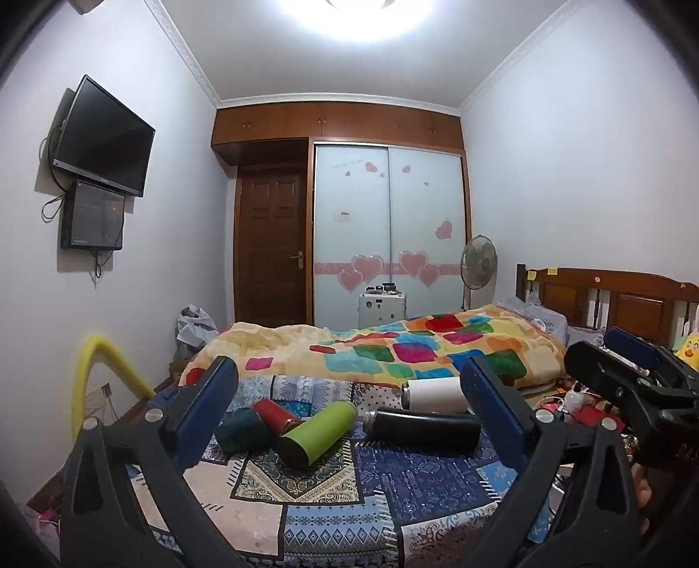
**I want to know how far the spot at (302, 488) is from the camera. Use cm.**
Approximately 29.9 cm.

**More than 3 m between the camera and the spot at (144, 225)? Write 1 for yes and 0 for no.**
0

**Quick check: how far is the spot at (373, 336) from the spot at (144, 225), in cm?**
Somewhere around 151.1 cm.

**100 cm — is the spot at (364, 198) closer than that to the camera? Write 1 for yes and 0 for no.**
0

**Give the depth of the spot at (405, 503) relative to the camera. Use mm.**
Around 260 mm.

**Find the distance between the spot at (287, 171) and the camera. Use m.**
The depth is 2.870 m.

